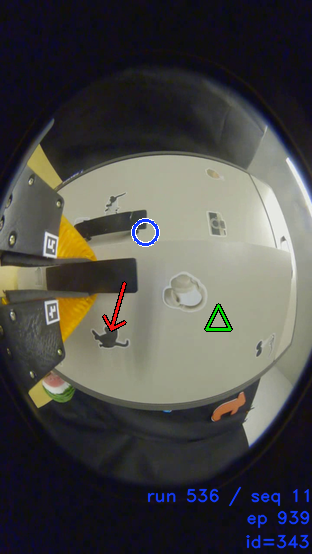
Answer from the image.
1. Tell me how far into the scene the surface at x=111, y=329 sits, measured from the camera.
18.5cm.
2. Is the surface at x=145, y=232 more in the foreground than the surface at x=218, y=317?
Nope.
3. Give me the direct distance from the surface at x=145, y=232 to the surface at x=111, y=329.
15.8cm.
